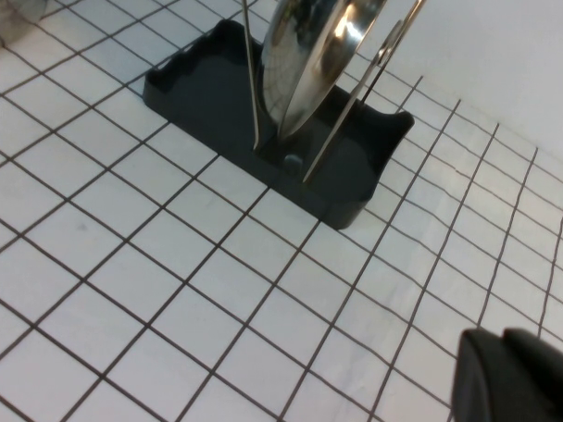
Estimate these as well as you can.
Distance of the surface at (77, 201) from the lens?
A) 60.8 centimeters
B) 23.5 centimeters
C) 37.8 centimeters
C)
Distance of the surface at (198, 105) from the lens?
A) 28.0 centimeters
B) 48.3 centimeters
B)
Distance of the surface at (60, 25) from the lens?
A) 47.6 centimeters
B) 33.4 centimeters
A)
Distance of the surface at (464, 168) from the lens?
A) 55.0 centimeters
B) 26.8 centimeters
A)
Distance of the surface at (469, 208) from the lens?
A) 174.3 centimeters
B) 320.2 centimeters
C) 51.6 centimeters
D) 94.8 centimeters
C)
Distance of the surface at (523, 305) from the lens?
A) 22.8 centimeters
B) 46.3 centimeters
B)
